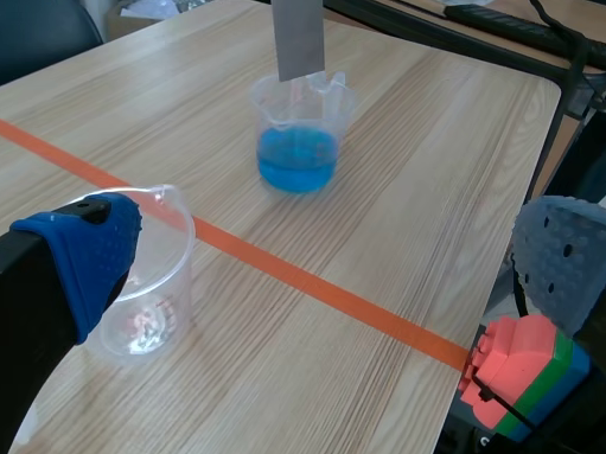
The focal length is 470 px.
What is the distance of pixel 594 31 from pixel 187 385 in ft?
2.982

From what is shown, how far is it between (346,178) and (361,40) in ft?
1.230

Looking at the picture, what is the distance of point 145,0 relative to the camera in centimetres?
214.9

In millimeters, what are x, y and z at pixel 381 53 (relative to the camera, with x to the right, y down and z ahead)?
(119, -264, 711)

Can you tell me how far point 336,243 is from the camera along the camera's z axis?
0.401 metres

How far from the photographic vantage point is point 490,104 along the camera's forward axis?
615mm

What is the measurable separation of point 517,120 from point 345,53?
0.872 ft

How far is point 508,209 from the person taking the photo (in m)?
0.456

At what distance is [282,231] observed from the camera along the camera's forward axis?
40.5 cm

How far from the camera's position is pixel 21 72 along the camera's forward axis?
2.095 ft

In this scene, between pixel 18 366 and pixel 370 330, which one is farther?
pixel 370 330

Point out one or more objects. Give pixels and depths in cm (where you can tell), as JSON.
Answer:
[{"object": "empty beaker", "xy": [142, 286]}, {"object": "blue beaker", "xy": [301, 136]}, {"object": "plate", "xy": [293, 0], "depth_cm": 36.5}]

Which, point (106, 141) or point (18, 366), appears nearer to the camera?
point (18, 366)

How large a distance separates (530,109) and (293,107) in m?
0.343

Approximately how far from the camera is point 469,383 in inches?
12.74

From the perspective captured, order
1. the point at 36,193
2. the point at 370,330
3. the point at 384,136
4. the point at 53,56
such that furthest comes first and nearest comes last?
the point at 53,56 > the point at 384,136 > the point at 36,193 > the point at 370,330

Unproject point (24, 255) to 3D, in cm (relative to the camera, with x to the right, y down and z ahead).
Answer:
(-4.7, 0.5, 7.6)

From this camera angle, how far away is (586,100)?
72.3 centimetres
